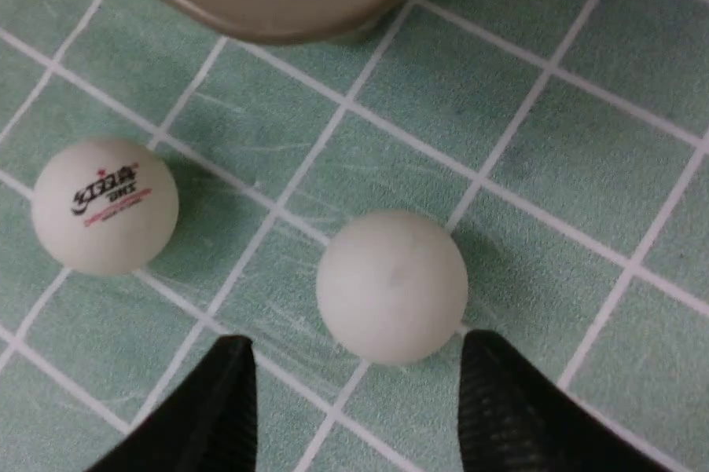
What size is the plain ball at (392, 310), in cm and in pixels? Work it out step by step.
Physical size ≈ 3.9 cm
Endpoints: (392, 210), (392, 364)
Size in pixels = 364 - 210 = 154 px
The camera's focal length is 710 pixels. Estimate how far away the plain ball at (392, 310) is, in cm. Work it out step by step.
Distance = focal length × physical size / size in pixels = 710 × 3.9 / 154 = 18.0 cm
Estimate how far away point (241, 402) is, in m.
0.105
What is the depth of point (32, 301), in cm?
22.7
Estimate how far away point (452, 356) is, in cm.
20.2
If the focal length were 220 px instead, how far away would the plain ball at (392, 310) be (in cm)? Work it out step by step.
Distance = focal length × physical size / size in pixels = 220 × 3.9 / 154 = 5.6 cm
